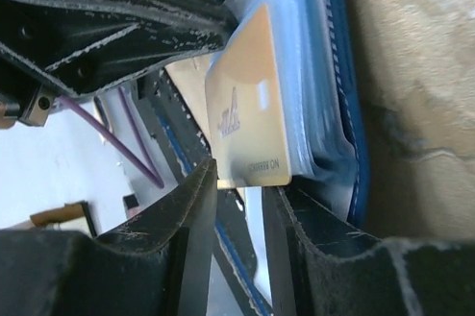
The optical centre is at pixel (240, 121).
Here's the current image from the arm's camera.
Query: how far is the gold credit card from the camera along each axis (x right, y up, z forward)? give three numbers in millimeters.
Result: 1, 14, 132
